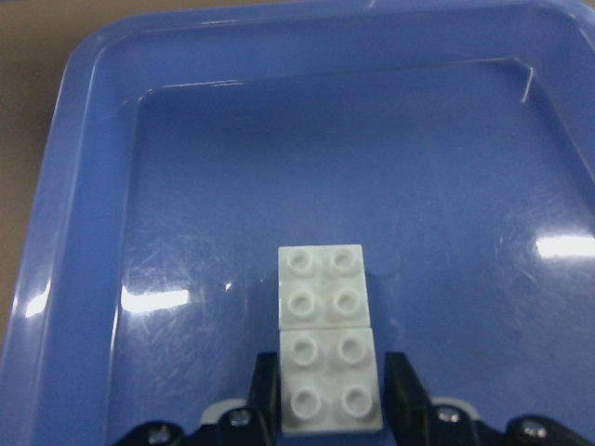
**Question:** How wide must the gripper open to fit around the block at column 323, row 295?
**Answer:** Looks like 1.2 inches.

